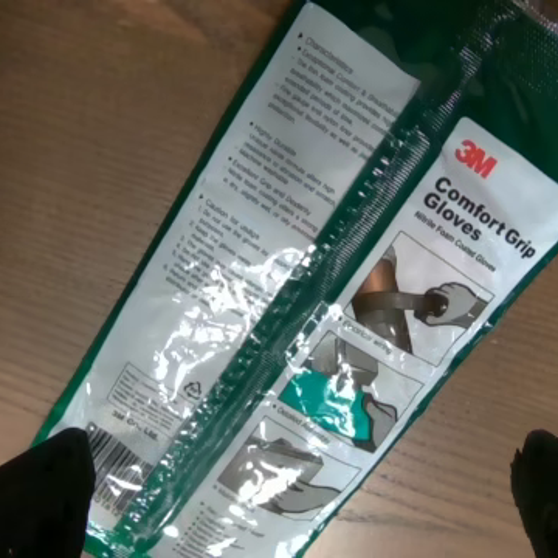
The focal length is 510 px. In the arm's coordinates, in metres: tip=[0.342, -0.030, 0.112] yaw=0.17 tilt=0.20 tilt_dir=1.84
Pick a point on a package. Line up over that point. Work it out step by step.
Package: at (439, 126)
Spot straight below the gripper: (303, 299)
Gap right in the image ≈ 0.048 m
Gap up in the image ≈ 0.065 m
Image right, in the arm's axes = (cos(yaw), sin(yaw)) = (cos(0.17), sin(0.17)) = (0.986, 0.169)
Image up, in the arm's axes = (-sin(yaw), cos(yaw)) = (-0.169, 0.986)
Move = gap right * image right + gap up * image up = 0.048 * (0.986, 0.169) + 0.065 * (-0.169, 0.986) = (0.036, 0.072) m
Goal = tip + move = (0.342, -0.030) + (0.036, 0.072) = (0.378, 0.042) m
Distance to move = sqrt(0.036^2 + 0.072^2) = 0.080 m
Lined up before the move (within 0.02 m)? 0.080 >= 0.02, so no
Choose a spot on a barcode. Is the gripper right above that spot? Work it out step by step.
Barcode: at (121, 467)
Spot straight below the gripper: (303, 299)
Gap right in the image ≈ -0.080 m
Gap up in the image ≈ -0.082 m
Image right, in the arm's axes = (cos(yaw), sin(yaw)) = (cos(0.17), sin(0.17)) = (0.986, 0.169)
Image up, in the arm's axes = (-sin(yaw), cos(yaw)) = (-0.169, 0.986)
Move = gap right * image right + gap up * image up = -0.080 * (0.986, 0.169) + (-0.082) * (-0.169, 0.986) = (-0.065, -0.094) m
Goal = tip + move = (0.342, -0.030) + (-0.065, -0.094) = (0.277, -0.124) m
Distance to move = sqrt((-0.065)^2 + (-0.094)^2) = 0.114 m
Lined up (within 0.02 m)? 0.114 >= 0.02, so no
